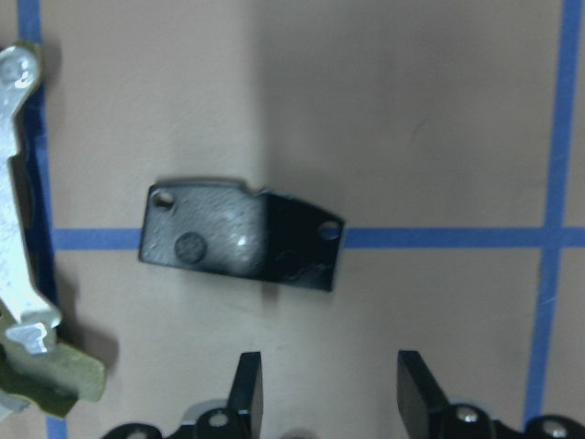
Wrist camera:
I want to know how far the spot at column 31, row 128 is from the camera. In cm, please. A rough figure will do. 19 cm, roughly.
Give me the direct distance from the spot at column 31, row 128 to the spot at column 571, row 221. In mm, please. roughly 256 mm
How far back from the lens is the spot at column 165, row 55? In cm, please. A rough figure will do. Approximately 19 cm.
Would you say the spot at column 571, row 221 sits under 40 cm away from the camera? Yes.
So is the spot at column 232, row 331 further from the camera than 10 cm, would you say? Yes.
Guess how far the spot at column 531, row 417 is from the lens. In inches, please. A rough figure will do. Its depth is about 9 in.
